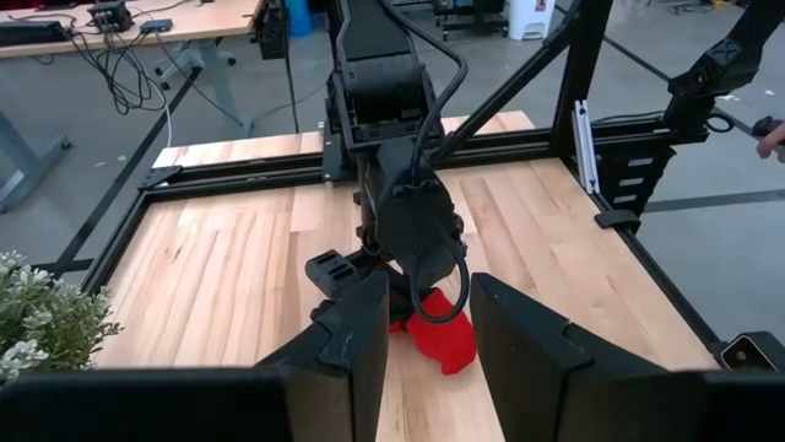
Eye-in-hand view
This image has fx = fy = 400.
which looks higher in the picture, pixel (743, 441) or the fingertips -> the fingertips
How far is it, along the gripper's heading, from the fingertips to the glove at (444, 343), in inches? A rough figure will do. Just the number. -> 10
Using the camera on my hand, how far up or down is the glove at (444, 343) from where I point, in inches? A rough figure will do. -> 8 down
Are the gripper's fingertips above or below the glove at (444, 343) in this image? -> above
